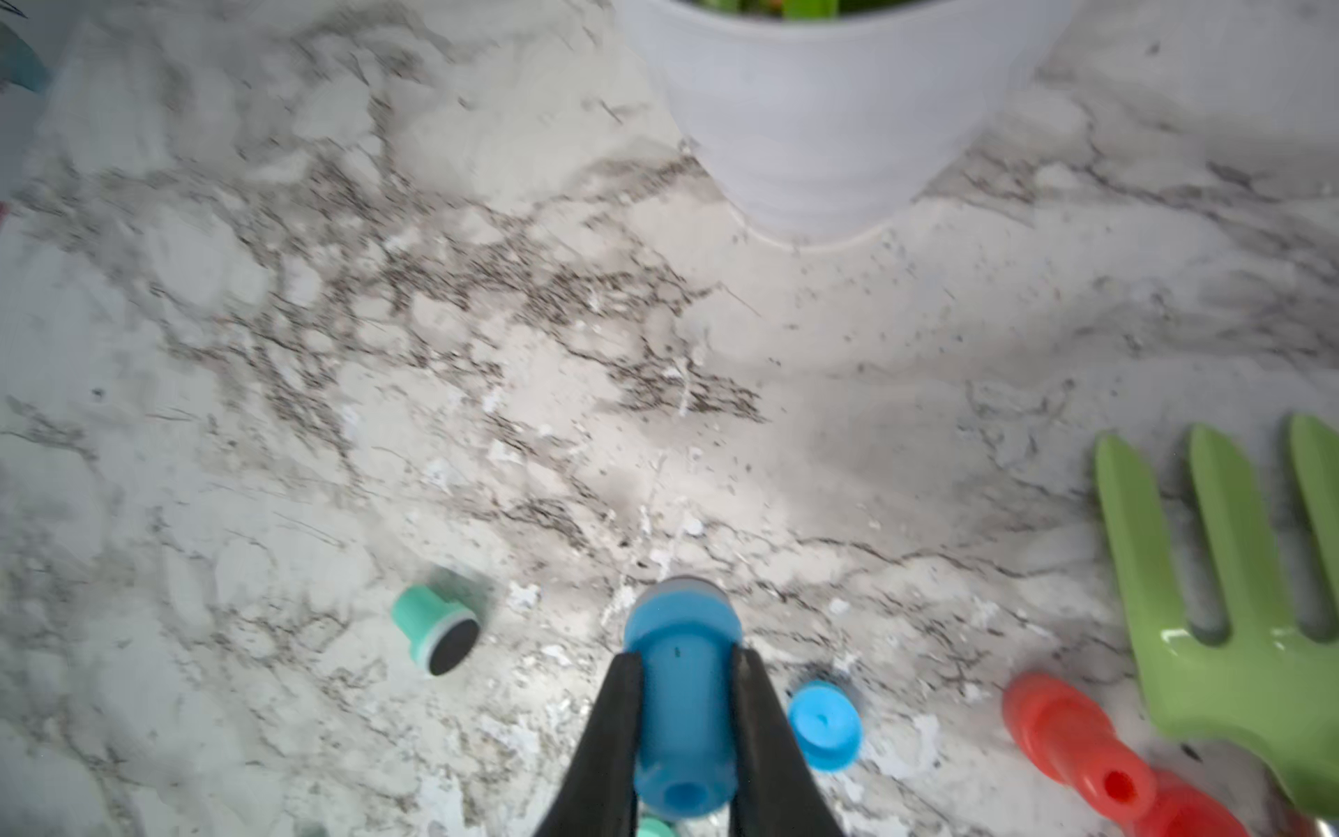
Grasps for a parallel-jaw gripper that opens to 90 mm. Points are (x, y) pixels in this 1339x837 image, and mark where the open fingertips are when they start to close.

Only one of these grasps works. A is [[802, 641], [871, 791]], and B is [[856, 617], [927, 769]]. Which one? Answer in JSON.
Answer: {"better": "A", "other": "misses"}

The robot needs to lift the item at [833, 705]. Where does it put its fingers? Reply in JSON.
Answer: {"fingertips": [[766, 636], [897, 799]]}

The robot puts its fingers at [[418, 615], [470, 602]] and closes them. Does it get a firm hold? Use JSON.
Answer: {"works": false, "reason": "too_narrow"}

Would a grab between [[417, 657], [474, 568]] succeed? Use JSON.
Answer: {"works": true}

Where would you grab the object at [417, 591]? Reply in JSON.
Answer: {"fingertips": [[396, 568], [487, 679]]}

